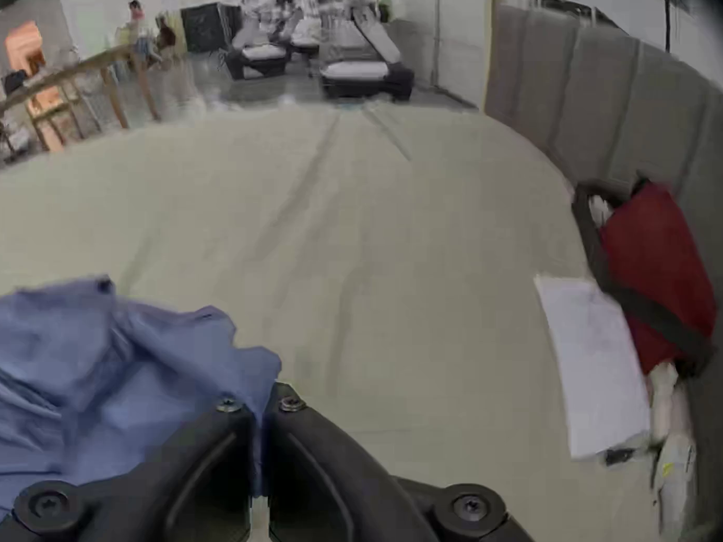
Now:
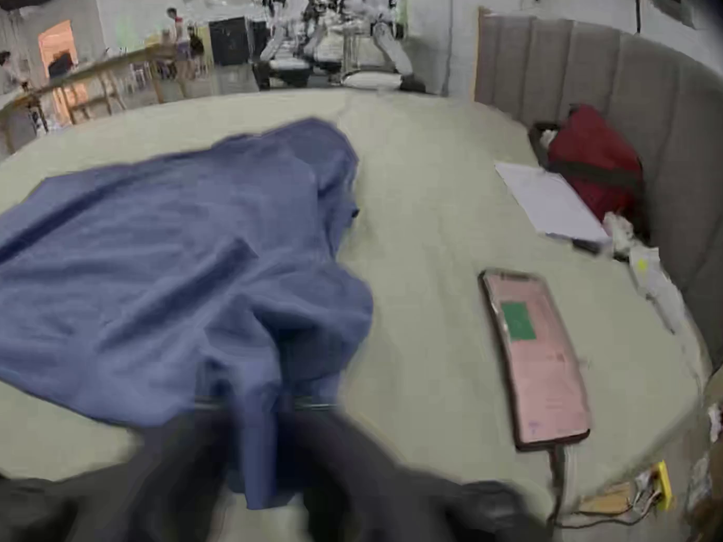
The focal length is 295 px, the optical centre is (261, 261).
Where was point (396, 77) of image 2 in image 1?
[382, 66]
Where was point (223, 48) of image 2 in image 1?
[197, 35]
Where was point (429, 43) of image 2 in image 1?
[416, 25]
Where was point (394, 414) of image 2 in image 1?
out of view
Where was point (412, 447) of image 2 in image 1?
out of view
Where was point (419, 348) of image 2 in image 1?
out of view
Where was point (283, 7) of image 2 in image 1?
out of view
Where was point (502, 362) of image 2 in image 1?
out of view
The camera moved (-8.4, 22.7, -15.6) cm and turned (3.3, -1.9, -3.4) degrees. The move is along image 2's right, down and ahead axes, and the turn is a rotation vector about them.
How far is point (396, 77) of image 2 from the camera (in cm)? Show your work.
In image 1: (382, 66)
Lens distortion: too large to triangulate
Depth by eye ≈ 189.4 cm
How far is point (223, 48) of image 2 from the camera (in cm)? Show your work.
In image 1: (197, 35)
Lens distortion: too large to triangulate
Depth by eye ≈ 629.4 cm
